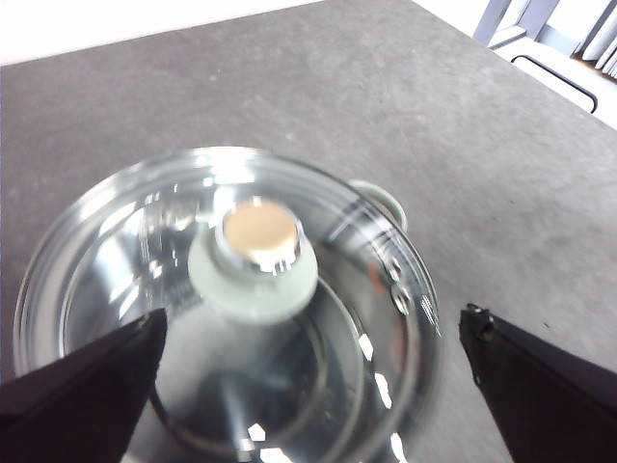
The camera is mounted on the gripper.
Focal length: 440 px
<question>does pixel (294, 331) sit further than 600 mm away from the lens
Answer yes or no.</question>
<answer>no</answer>
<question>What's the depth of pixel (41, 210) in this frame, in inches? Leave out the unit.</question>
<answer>17.0</answer>
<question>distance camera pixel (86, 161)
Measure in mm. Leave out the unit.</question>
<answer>482</answer>
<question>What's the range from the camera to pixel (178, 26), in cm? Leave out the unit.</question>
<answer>71.2</answer>
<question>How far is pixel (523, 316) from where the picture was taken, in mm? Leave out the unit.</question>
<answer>472</answer>
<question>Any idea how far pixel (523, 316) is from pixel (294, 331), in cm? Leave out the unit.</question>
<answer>25.8</answer>
